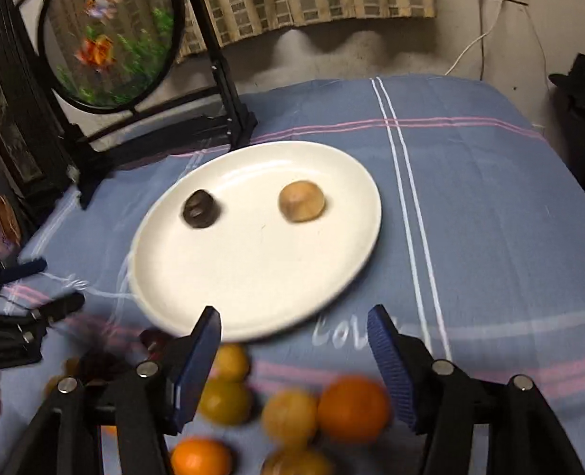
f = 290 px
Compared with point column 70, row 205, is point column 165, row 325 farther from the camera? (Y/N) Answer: N
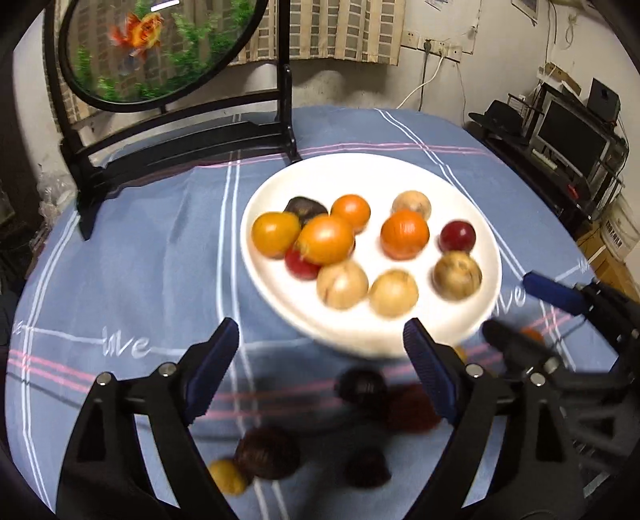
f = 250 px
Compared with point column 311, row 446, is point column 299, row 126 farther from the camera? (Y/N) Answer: Y
